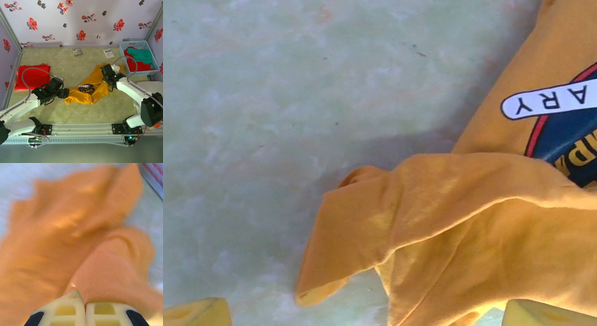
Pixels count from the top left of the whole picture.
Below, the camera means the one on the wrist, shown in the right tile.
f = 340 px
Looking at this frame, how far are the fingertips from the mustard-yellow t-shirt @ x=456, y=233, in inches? 3.1 inches
